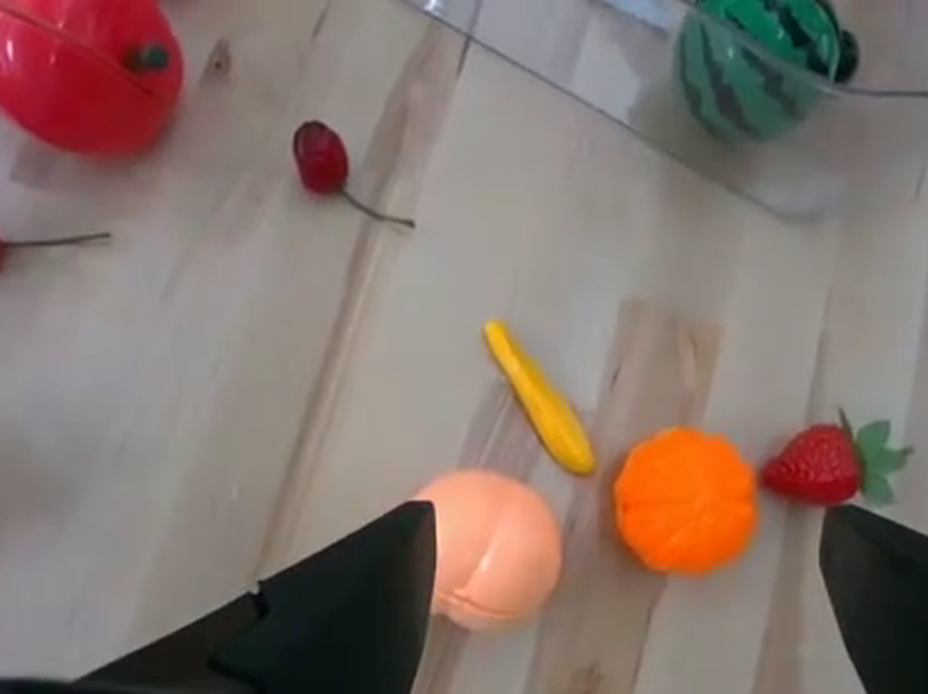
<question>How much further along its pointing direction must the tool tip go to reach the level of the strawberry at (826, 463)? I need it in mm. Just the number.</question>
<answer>151</answer>
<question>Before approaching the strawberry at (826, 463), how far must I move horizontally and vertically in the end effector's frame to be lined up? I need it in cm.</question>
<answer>8.7 to the right / 5.7 down</answer>
